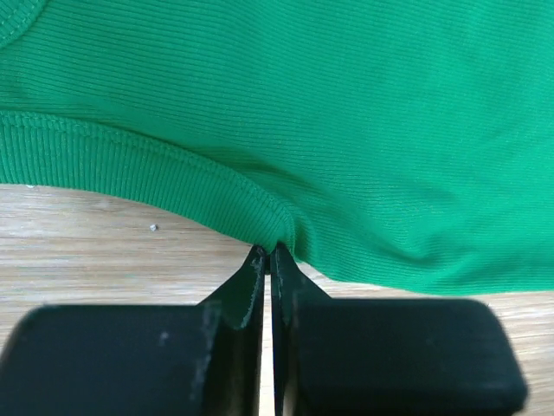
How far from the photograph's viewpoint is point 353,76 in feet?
0.436

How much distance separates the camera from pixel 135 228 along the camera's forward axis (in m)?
0.136

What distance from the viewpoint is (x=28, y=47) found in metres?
0.103

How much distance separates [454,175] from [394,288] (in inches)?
2.62

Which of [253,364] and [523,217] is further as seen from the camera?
[523,217]

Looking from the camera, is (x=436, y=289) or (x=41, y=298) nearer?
(x=41, y=298)

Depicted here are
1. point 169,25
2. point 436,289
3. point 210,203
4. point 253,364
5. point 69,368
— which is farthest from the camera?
point 436,289

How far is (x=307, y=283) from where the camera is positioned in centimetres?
9.9

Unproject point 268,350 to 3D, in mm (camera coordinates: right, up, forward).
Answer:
(-5, -74, 178)

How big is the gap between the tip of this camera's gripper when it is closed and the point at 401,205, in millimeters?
66

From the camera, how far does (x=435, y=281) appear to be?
178mm

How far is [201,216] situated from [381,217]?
0.082m

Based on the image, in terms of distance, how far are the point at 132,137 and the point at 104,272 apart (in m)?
0.059

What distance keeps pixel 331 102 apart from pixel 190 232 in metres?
0.078

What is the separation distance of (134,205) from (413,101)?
0.402ft

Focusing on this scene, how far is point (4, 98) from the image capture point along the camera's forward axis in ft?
0.349

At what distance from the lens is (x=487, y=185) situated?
17.1 centimetres

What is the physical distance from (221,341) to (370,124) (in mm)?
123

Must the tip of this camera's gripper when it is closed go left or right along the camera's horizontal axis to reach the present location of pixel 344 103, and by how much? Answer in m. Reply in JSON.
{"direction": "right", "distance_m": 0.030}

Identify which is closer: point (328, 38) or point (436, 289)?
point (328, 38)

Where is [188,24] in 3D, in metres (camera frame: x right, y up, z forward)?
(-0.029, 0.061, 0.111)

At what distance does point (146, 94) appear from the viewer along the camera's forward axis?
116 mm

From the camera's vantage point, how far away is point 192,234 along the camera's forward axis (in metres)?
0.144

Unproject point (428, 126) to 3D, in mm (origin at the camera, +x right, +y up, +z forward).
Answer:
(67, 37, 150)

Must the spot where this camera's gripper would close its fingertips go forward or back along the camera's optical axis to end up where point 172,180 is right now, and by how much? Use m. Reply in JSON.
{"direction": "back", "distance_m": 0.022}

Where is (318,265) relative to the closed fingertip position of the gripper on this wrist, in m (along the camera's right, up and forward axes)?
(0.022, -0.007, 0.008)

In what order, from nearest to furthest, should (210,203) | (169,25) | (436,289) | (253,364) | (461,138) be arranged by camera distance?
(253,364), (169,25), (210,203), (461,138), (436,289)
